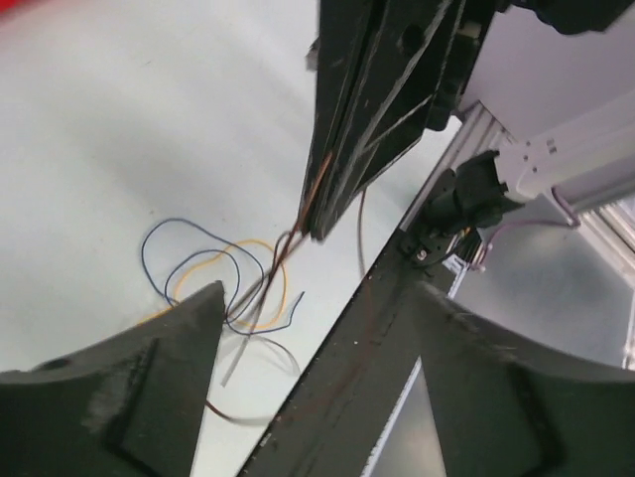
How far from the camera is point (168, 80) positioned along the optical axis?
0.492m

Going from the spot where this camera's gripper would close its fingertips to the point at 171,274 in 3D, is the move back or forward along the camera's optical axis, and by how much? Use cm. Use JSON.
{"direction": "forward", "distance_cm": 26.8}

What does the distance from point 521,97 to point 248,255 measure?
1.965 ft

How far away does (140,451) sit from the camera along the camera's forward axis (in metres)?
0.080

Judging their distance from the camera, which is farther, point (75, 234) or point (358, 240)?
point (358, 240)

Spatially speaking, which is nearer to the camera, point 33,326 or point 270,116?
point 33,326

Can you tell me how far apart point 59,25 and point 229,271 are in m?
0.353

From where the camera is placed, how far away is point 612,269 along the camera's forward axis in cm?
81.2

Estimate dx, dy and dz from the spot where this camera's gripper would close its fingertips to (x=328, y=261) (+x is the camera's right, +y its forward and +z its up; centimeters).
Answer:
(1.2, 36.3, -0.9)

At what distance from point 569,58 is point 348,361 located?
60.8 cm

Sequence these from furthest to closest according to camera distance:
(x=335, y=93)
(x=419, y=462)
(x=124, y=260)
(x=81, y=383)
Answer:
(x=419, y=462) → (x=124, y=260) → (x=335, y=93) → (x=81, y=383)

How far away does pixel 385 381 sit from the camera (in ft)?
1.619

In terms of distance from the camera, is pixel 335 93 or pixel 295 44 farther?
pixel 295 44

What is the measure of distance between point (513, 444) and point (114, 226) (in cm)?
42.7

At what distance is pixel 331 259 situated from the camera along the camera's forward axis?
0.516m

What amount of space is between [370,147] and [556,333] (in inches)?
26.26

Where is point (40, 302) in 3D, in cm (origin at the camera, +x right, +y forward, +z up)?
(-26.3, 35.9, -5.7)

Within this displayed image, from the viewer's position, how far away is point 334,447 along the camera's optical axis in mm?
438

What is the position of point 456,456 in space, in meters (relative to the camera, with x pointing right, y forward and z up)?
(0.036, 0.100, -0.056)

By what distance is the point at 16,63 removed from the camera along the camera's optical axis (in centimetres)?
41.8

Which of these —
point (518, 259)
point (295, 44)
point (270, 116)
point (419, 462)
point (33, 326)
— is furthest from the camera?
point (518, 259)

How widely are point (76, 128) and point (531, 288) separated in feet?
2.352

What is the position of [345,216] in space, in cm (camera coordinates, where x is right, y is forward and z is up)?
(3.5, 54.9, 3.6)

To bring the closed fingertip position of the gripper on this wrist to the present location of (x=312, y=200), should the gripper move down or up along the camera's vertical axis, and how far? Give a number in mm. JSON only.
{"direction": "up", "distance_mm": 34}

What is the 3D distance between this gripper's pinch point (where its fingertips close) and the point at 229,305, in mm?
287

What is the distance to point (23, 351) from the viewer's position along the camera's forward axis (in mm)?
342

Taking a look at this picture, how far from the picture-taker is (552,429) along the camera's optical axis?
0.197 ft
